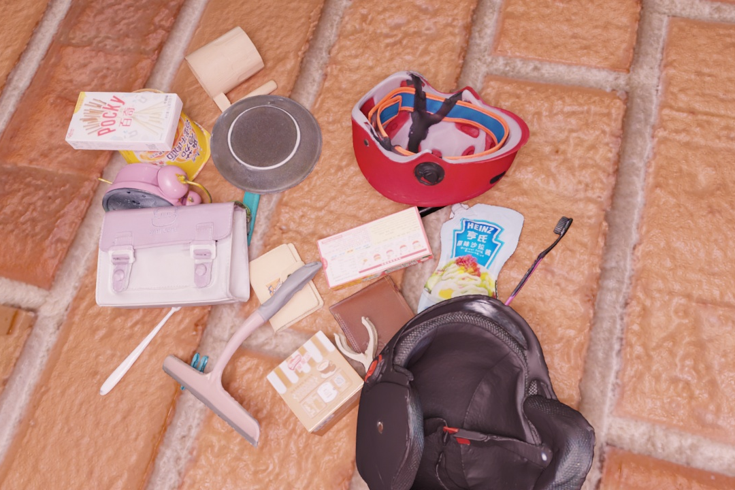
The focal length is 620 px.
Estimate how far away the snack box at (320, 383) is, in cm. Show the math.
Edges: (292, 353), (345, 414)
True size ≈ 10.7 cm
Apparent size = sqrt((345 - 292)^2 + (414 - 353)^2) = 81 px
Distance = focal length * true size / apparent size = 620 * 10.7 / 81 = 81.9 cm
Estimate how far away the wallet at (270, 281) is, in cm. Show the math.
Edges: (266, 252), (300, 320)
True size ≈ 11.0 cm
Apparent size = sqrt((300 - 266)^2 + (320 - 252)^2) = 76 px
Distance = focal length * true size / apparent size = 620 * 11.0 / 76 = 89.7 cm
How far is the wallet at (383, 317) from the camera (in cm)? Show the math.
Edges: (346, 342), (410, 307)
True size ≈ 10.1 cm
Apparent size = sqrt((410 - 346)^2 + (342 - 307)^2) = 73 px
Distance = focal length * true size / apparent size = 620 * 10.1 / 73 = 85.8 cm
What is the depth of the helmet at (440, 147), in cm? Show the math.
Edges: (352, 136), (529, 136)
True size ≈ 25.0 cm
Apparent size = 529 - 352 = 177 px
Distance = focal length * true size / apparent size = 620 * 25.0 / 177 = 87.6 cm
